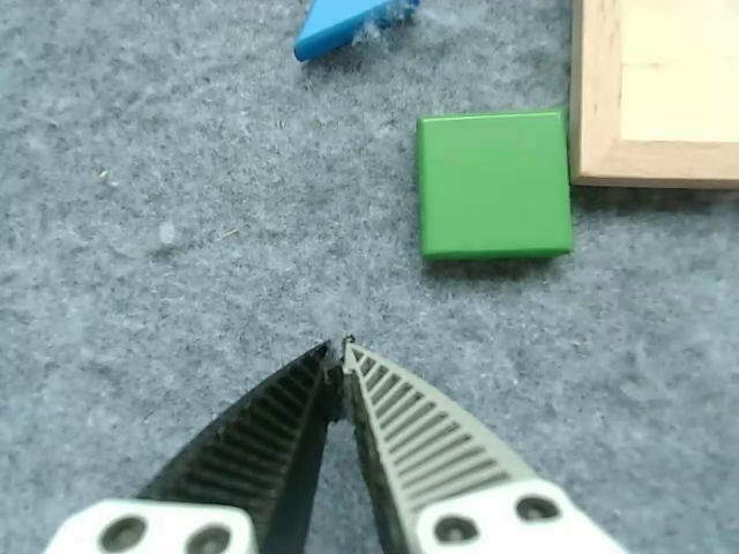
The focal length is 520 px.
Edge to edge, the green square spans 3.5 cm.
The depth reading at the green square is 12.4 cm.
